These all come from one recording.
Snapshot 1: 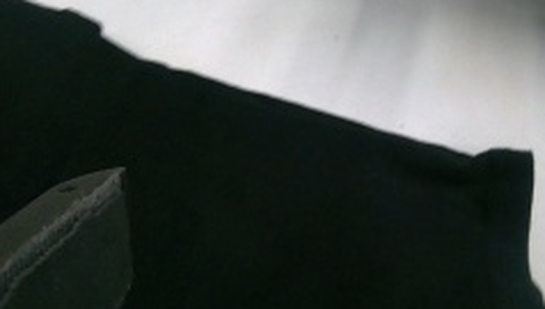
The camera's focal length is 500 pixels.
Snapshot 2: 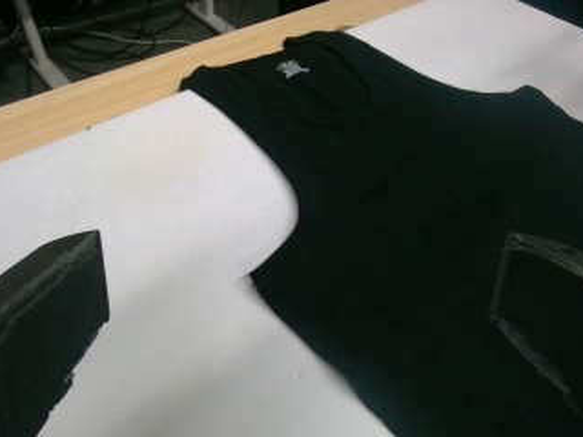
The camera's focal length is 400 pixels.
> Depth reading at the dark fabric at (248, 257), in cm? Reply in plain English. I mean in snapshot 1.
The image puts the dark fabric at (248, 257) at a depth of 19.2 centimeters.
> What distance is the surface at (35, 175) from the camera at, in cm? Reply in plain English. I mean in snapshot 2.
The range from the camera to the surface at (35, 175) is 27.5 centimeters.
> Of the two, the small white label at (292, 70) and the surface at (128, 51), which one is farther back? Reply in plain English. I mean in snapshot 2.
Of the small white label at (292, 70) and the surface at (128, 51), the one with the larger depth is the surface at (128, 51).
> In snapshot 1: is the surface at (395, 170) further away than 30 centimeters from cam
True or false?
False.
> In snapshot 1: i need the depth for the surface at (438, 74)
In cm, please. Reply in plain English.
The range from the camera to the surface at (438, 74) is 27.5 centimeters.
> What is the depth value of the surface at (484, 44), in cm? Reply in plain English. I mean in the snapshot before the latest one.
The surface at (484, 44) appears at a camera distance of 29.5 centimeters.
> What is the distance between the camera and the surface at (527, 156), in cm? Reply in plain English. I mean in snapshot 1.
Relative to the camera, the surface at (527, 156) sits at a depth of 24.0 centimeters.
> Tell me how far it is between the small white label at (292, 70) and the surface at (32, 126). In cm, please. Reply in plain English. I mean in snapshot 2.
In the real scene, the small white label at (292, 70) and the surface at (32, 126) are separated by 24.9 centimeters, point to point.
